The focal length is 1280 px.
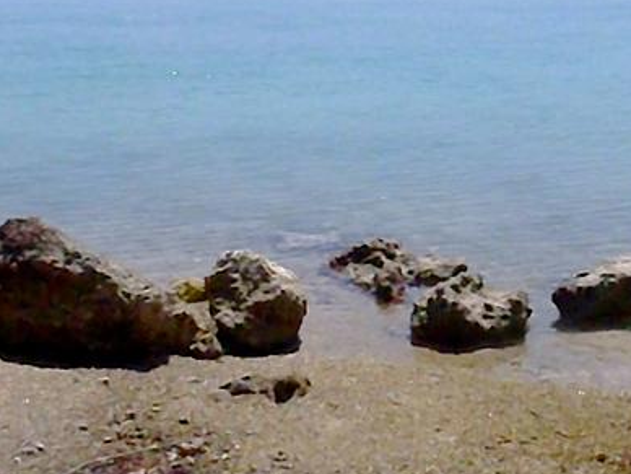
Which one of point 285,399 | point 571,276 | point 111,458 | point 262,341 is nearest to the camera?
point 111,458

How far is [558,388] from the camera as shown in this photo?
27.6 feet

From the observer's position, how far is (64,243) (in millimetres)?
8199

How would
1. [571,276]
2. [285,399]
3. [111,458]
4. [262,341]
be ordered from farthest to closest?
[571,276] > [262,341] > [285,399] > [111,458]

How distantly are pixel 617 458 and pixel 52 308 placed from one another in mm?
3618

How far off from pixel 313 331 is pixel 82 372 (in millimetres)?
2607

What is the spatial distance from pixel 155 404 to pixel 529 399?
2.27 m

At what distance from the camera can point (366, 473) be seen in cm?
623

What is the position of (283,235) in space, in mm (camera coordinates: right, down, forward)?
(-330, -23, 13746)

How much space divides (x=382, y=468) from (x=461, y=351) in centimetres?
336

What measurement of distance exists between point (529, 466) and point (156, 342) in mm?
2864

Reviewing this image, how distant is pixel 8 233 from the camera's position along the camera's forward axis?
8.35m

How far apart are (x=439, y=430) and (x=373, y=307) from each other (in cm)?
385

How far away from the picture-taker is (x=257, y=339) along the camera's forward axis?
898 centimetres

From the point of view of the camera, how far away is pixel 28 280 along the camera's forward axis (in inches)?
323

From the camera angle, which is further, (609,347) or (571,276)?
(571,276)

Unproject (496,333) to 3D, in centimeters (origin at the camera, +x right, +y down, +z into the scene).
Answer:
(136, 72, 964)

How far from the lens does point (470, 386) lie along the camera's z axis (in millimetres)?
8276

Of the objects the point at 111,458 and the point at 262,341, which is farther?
the point at 262,341

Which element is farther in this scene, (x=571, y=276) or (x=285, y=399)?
(x=571, y=276)

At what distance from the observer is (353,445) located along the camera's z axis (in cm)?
667

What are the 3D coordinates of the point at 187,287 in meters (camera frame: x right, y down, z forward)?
(-1.04, 0.40, 10.69)

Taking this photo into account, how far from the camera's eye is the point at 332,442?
6.69 metres
